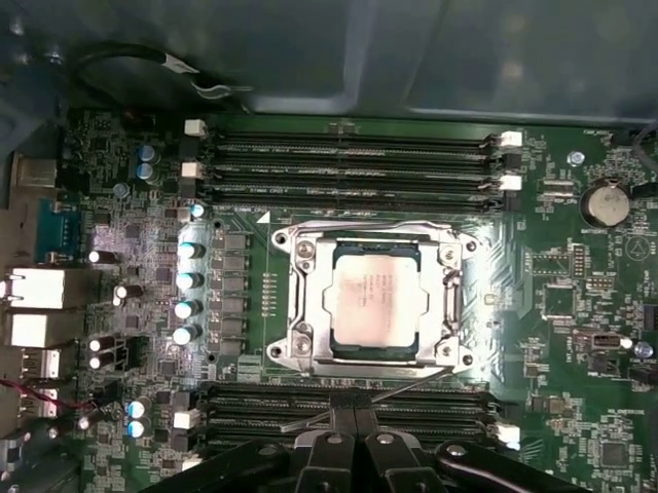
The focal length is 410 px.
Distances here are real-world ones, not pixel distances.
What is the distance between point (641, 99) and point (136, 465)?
0.948ft

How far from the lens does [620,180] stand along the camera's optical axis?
0.667ft

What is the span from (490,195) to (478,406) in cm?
10.2

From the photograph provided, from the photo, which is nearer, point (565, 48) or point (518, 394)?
point (565, 48)

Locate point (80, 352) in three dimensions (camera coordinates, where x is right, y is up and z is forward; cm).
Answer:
(-12.2, -5.1, 20.0)

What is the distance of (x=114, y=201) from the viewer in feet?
0.669

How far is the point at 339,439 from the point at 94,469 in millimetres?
159

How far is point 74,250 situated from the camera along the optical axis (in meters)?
0.201

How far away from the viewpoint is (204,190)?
0.192 metres

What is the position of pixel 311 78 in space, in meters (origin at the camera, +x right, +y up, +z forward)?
(-0.007, 0.074, 0.174)

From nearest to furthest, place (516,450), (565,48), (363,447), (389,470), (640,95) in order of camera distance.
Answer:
1. (389,470)
2. (363,447)
3. (565,48)
4. (640,95)
5. (516,450)

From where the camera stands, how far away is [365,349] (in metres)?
0.197

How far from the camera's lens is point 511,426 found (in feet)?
0.597

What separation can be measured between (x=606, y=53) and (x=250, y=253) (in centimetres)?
16.5

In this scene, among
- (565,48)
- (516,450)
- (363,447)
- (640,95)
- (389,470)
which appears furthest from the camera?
(516,450)

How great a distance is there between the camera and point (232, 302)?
0.639 feet

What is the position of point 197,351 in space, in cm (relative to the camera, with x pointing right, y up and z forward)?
(-6.4, -5.0, 20.1)

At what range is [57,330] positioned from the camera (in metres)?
0.181

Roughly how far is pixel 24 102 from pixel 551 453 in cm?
27.4

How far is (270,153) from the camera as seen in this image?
20.1 cm

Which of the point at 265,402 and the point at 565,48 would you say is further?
the point at 265,402

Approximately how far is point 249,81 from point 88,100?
0.265ft

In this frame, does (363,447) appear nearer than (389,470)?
No
